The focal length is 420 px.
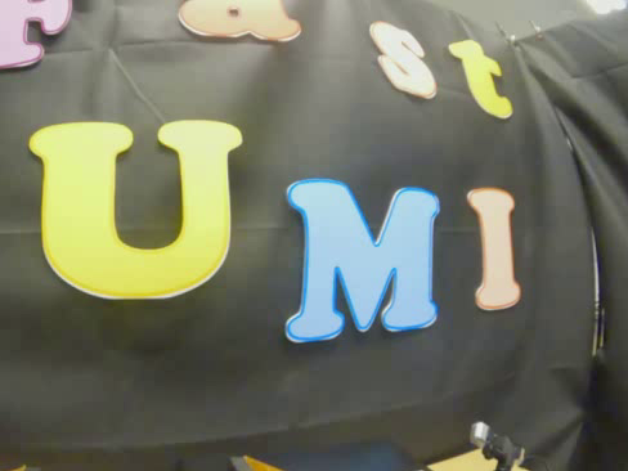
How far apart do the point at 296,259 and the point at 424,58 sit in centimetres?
70.8

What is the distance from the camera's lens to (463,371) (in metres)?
0.871

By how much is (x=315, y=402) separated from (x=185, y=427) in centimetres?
23.7

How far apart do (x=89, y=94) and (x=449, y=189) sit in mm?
763

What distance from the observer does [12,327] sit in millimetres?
468

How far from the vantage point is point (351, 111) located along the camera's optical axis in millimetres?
808

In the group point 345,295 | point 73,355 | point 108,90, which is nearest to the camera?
point 73,355

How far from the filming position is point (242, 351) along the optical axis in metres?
0.639

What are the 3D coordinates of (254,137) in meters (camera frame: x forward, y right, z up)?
(0.704, -0.093, 0.194)

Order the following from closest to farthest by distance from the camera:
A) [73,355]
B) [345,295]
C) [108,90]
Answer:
1. [73,355]
2. [108,90]
3. [345,295]

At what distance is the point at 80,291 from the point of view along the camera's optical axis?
52.6 cm

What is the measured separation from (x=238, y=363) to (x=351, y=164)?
0.460m

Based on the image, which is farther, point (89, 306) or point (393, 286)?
point (393, 286)

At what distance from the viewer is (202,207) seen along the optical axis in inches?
24.98

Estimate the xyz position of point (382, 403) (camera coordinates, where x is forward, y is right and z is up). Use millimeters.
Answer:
(753, 163, -353)

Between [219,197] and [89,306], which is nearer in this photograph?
[89,306]

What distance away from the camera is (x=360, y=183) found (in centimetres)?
79.4

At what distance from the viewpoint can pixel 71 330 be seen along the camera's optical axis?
1.682 feet

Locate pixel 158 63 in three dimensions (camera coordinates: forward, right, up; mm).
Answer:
(654, -242, 361)

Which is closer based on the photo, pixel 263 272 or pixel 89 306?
pixel 89 306

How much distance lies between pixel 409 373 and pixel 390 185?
41.4cm

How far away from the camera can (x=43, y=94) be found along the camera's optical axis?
55.1 cm

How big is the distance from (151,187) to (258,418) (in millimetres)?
473
